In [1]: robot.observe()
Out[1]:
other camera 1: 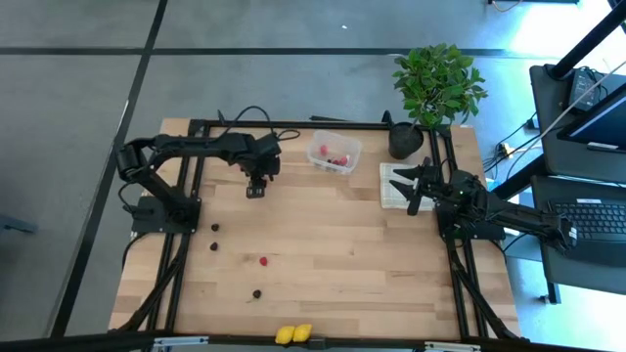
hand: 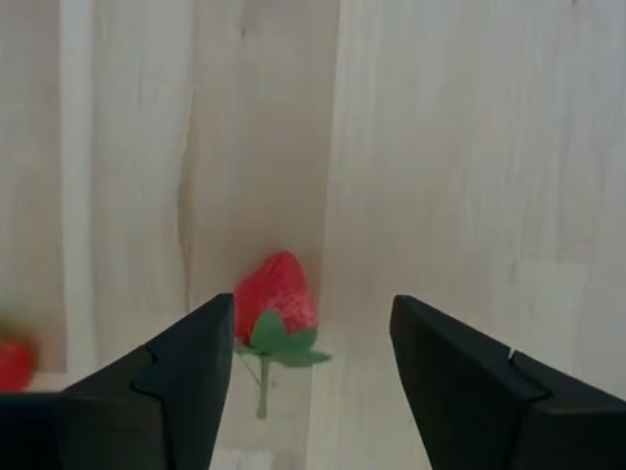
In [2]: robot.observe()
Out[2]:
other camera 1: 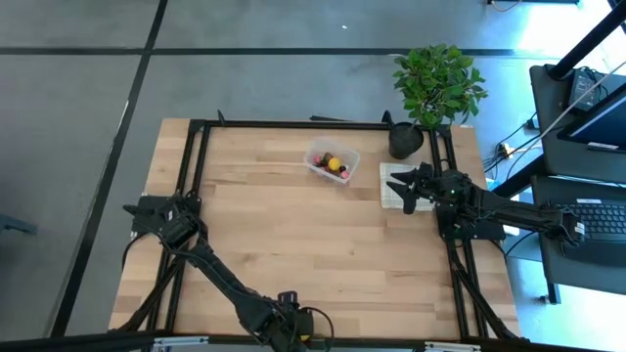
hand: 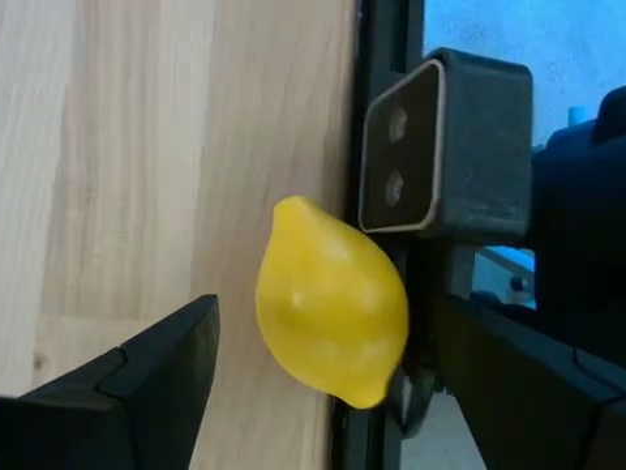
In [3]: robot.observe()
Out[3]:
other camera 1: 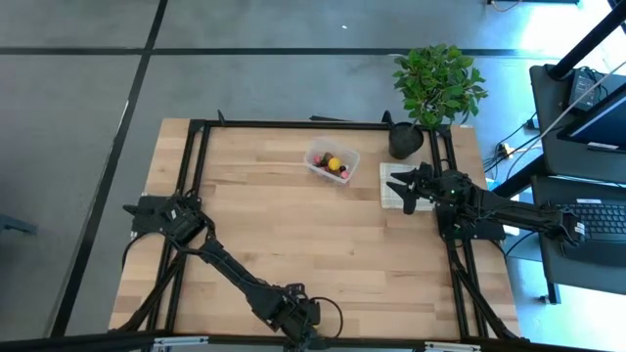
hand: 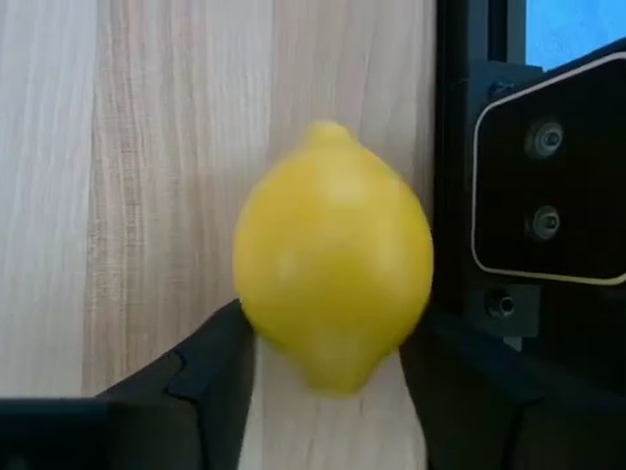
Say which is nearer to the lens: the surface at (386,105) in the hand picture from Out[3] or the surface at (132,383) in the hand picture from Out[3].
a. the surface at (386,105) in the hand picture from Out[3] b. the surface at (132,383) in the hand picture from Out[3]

b.

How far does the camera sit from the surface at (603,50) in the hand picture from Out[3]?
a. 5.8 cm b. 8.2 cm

b.

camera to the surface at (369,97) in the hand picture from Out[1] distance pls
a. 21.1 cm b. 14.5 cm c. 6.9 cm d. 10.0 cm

b.

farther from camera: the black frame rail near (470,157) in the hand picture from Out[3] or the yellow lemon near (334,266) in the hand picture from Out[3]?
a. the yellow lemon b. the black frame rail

b.

